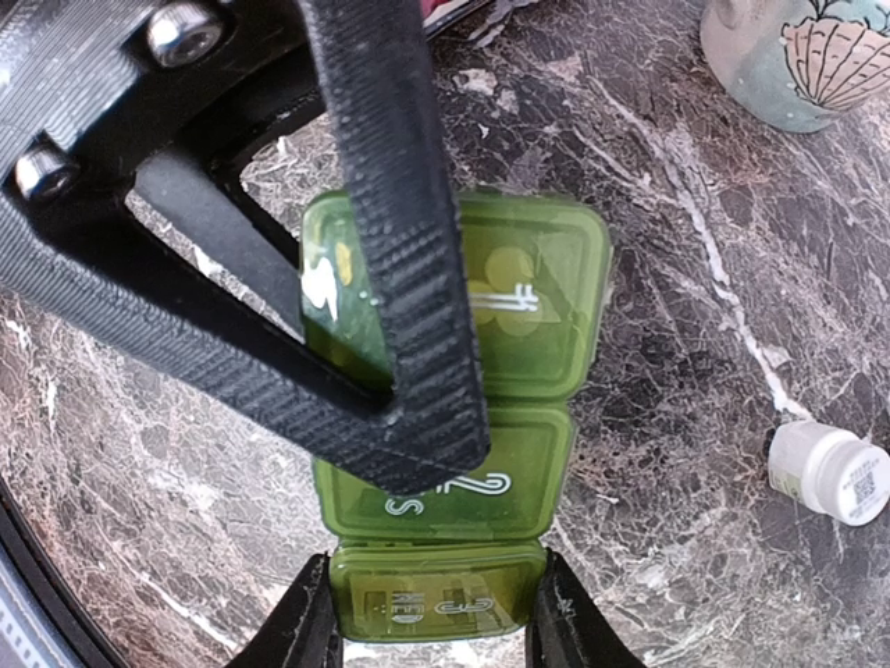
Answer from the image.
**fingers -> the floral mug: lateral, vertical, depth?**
Right by 120 mm, then up by 122 mm, then forward by 73 mm.

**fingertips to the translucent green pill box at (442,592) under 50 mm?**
Yes.

